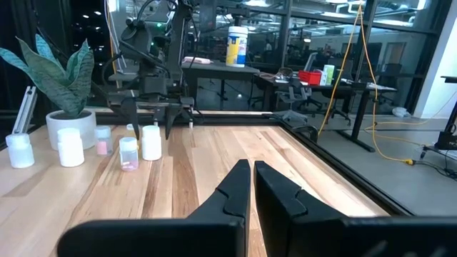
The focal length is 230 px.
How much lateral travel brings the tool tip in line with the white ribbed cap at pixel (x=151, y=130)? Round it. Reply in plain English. Compared with the fingertips, the white ribbed cap at pixel (x=151, y=130) sits off to the side by 19 cm to the left.
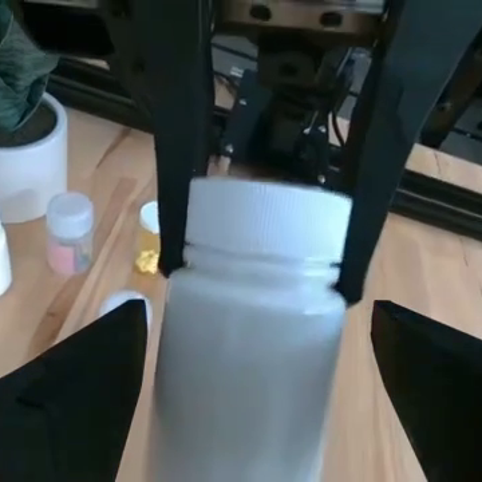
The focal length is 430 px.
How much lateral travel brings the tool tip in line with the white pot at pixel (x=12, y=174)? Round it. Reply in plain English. Compared with the fingertips, the white pot at pixel (x=12, y=174) sits off to the side by 17 cm to the left.
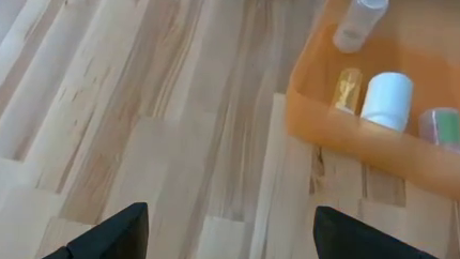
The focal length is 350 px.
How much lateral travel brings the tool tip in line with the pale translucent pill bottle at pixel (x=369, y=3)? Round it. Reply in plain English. Compared with the fingertips, the pale translucent pill bottle at pixel (x=369, y=3) sits off to the side by 15 cm to the right.
